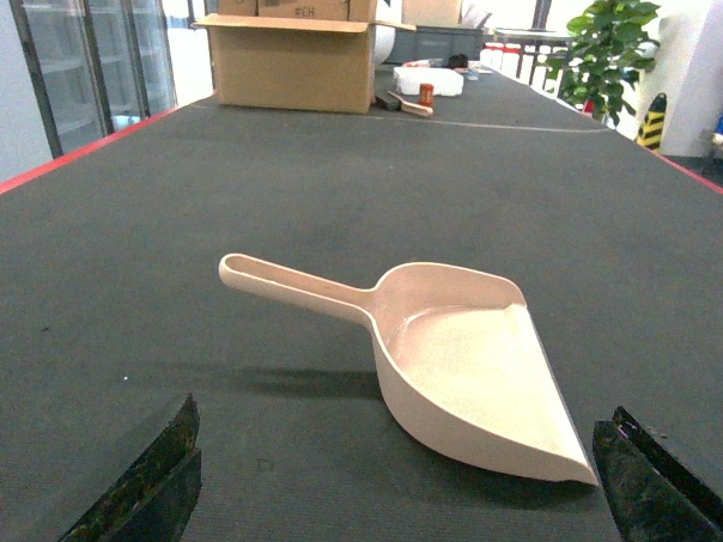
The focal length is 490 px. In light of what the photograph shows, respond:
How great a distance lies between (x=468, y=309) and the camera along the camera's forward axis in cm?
50.2

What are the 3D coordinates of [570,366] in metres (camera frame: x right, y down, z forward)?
(0.193, 0.089, 0.439)

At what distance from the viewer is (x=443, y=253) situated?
64.6cm

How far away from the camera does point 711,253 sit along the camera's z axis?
0.69m

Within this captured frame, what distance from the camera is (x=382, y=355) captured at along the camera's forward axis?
351mm

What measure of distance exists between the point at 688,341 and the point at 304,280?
0.39 meters

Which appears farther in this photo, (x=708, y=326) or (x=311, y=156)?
(x=311, y=156)

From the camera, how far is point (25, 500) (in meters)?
0.29

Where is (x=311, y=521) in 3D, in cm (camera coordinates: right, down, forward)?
(-3.0, 15.4, 29.1)

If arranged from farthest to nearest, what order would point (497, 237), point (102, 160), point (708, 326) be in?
point (102, 160) > point (497, 237) > point (708, 326)

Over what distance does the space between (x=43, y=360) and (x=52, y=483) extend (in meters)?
0.16

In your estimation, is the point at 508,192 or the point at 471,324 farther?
the point at 508,192

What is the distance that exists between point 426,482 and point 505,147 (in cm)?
100.6

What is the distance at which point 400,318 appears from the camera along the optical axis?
463 mm

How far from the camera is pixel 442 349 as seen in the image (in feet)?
1.44

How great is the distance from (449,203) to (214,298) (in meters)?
0.45

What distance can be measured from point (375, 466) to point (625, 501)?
25.9 centimetres

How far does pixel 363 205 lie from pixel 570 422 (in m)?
0.51

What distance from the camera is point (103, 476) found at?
7.2cm

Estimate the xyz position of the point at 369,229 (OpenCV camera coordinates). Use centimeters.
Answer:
(1.2, -6.1, 70.4)

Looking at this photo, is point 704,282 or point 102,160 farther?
point 102,160

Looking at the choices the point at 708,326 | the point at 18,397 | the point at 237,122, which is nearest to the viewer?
the point at 18,397

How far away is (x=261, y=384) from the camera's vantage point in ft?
1.30
